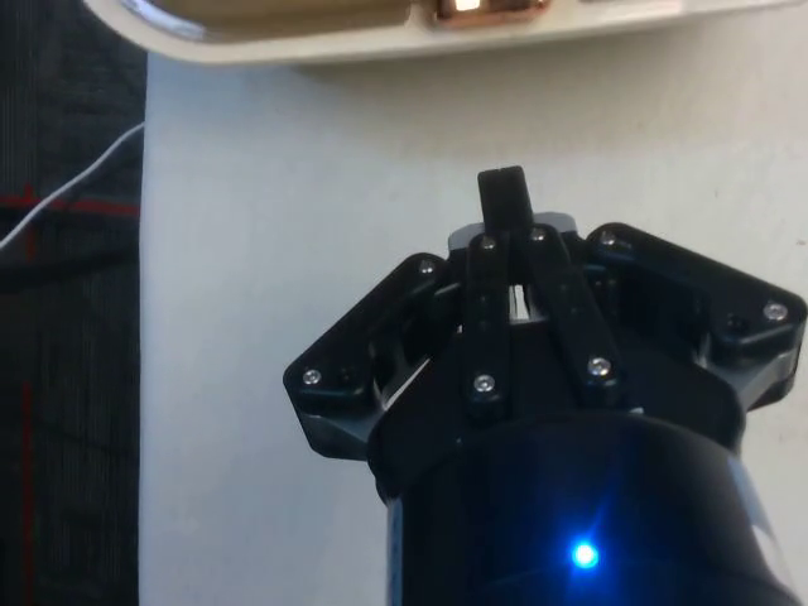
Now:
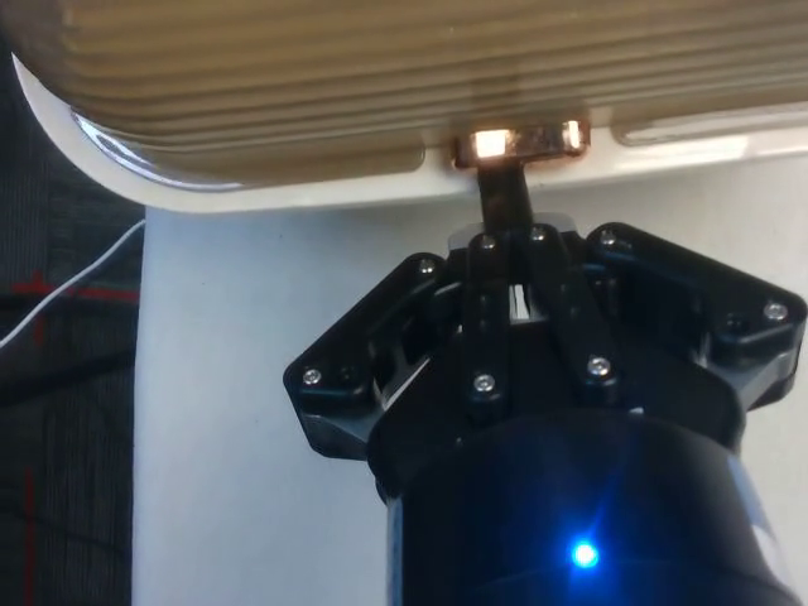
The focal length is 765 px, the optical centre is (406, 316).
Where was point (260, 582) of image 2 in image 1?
[258, 425]
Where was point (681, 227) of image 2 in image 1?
[643, 96]
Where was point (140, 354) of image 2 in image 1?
[145, 217]
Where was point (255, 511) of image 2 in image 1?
[253, 362]
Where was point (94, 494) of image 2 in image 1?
[89, 401]
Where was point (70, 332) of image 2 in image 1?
[62, 244]
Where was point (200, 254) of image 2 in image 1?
[199, 121]
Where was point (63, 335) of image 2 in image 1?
[55, 246]
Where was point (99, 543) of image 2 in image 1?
[95, 448]
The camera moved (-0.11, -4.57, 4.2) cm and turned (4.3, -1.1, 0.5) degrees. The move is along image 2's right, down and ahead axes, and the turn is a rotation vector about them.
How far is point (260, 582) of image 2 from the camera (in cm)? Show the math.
Same point in image 1: (258, 425)
Lens distortion: small
With the camera's turn undone = (258, 425) rotated by (-4.3, 1.1, -0.5) degrees = (272, 485)
Disparity in y = 485 − 582 = -97 px
Pixels from centre = 485 − 316 = 169 px
Depth = (focal length × move down − pixels from centre × move ahead) / disparity = (765 × (-4.57) − 169 × 4.2) / (-97) = (-3496.05 − 709.8) / (-97) = -4205.85 / (-97) = 43.4 cm
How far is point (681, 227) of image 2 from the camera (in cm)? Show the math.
Same point in image 1: (643, 96)
Lens distortion: small
With the camera's turn undone = (643, 96) rotated by (-4.3, 1.1, -0.5) degrees = (653, 154)
Disparity in y = 154 − 227 = -73 px
Pixels from centre = 154 − 316 = -162 px
Depth = (focal length × move down − pixels from centre × move ahead) / disparity = (765 × (-4.57) − (-162) × 4.2) / (-73) = (-3496.05 − (-680.4)) / (-73) = -2815.65 / (-73) = 38.6 cm
